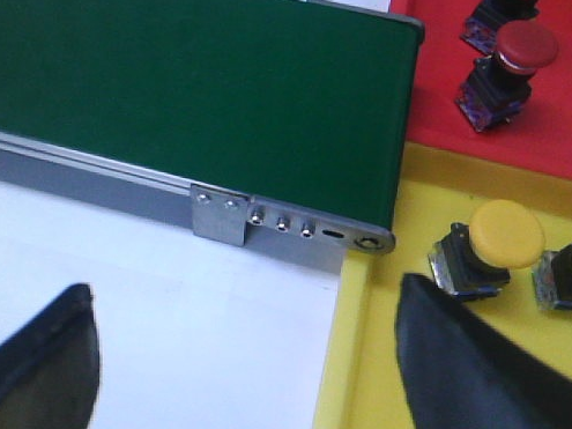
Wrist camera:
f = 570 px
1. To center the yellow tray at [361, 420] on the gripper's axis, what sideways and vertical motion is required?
Right: 6.1 centimeters, then down: 17.1 centimeters
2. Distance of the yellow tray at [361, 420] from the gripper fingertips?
23.6 centimeters
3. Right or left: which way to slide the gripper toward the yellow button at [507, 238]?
Right
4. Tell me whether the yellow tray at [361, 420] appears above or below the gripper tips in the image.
Below
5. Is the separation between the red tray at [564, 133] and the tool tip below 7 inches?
Nope
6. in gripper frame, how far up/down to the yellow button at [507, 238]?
Down: 6.7 centimeters
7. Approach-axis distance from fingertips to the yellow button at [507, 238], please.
16.7 centimeters
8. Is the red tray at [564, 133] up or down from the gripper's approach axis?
Down
